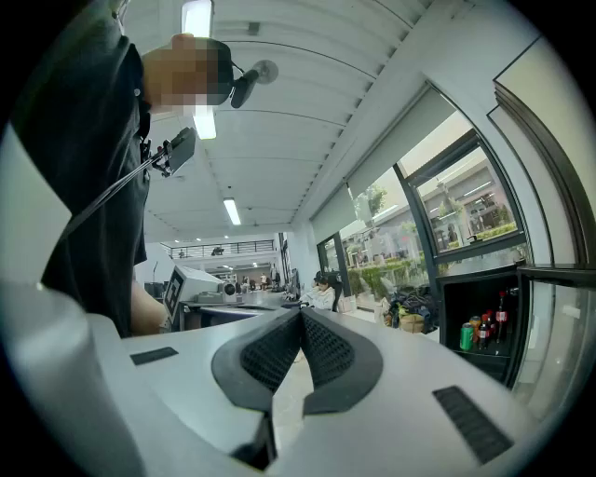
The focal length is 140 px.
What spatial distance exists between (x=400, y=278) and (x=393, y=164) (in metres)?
1.341

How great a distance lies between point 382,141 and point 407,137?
36.4 centimetres

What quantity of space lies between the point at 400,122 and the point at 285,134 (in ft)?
4.638

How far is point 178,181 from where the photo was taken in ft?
6.230

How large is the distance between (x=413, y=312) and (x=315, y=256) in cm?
265.7

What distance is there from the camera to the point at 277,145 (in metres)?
1.778

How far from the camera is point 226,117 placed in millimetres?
1210

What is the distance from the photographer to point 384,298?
5.242ft

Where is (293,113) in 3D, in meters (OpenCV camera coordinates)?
(-0.069, -1.459, 1.327)

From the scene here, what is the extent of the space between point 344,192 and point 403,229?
1.222m

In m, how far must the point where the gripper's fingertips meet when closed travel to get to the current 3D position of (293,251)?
4.407

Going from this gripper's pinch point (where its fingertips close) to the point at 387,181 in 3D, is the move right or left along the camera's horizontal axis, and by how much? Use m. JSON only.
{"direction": "right", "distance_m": 1.088}

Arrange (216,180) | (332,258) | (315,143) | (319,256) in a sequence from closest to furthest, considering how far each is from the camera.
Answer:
1. (315,143)
2. (216,180)
3. (332,258)
4. (319,256)

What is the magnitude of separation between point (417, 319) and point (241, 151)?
9.438 feet

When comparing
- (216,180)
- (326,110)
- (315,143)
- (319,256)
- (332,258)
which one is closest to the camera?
(326,110)

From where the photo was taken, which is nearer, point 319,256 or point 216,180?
point 216,180

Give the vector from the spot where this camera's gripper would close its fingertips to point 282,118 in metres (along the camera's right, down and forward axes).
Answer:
(-0.197, -1.479, 1.276)

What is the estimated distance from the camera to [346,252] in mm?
2509

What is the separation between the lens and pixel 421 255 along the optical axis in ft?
3.889

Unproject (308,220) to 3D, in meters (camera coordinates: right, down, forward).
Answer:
(0.252, -0.478, 3.863)

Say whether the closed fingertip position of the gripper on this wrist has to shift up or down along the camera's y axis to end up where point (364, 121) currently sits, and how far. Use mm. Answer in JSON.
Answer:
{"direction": "up", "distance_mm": 1366}

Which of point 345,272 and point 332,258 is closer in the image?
point 345,272

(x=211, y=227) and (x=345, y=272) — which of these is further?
(x=211, y=227)

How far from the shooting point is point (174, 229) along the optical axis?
3.416 m

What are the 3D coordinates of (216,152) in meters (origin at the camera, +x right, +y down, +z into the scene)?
(-1.174, -1.204, 1.633)

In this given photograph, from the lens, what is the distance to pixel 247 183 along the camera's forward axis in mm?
2423

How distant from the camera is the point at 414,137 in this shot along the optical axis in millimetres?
986
